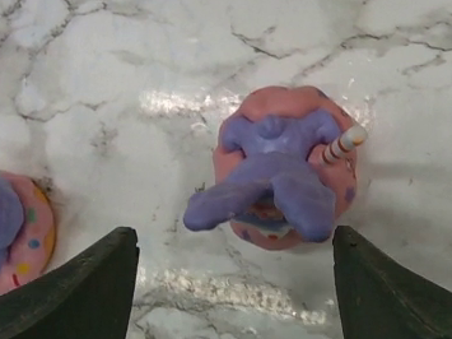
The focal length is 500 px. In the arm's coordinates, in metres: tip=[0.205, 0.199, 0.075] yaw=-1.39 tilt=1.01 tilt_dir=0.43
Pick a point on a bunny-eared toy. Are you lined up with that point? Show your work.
Bunny-eared toy: pixel (285, 159)
Spot straight below the gripper: (264, 237)
Gap right in the picture ≈ 0.011 m
Gap up in the picture ≈ 0.025 m
Picture right, in the arm's axes = (cos(yaw), sin(yaw)) = (cos(-1.39), sin(-1.39)) = (0.180, -0.984)
Picture up, in the arm's axes = (-sin(yaw), cos(yaw)) = (0.984, 0.180)
Move = gap right × picture right + gap up × picture up = 0.011 × (0.180, -0.984) + 0.025 × (0.984, 0.180) = (0.027, -0.006) m
New position = tip + move = (0.205, 0.199) + (0.027, -0.006) = (0.232, 0.193) m
Distance to move = √(0.027² + (-0.006)²) = 0.028 m
Lined up (within 0.02 m)? 0.028 ≥ 0.02, so no
